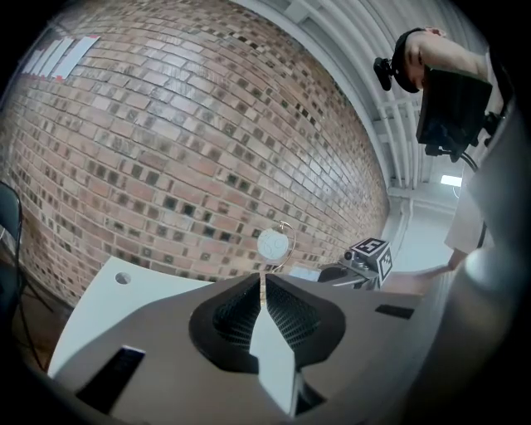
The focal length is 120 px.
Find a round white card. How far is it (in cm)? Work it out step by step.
Pixel: (274, 244)
Endpoints: (258, 238), (286, 251)
Size in the image = √((286 - 258)² + (251 - 238)²) = 31 px
Real size ≈ 13.3 cm
Distance from the camera = focal length · real size / size in the image = 120 · 13.3 / 31 = 51.5 cm
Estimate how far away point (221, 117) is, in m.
0.431
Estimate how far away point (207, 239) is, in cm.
51.7
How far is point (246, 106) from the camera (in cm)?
46.0
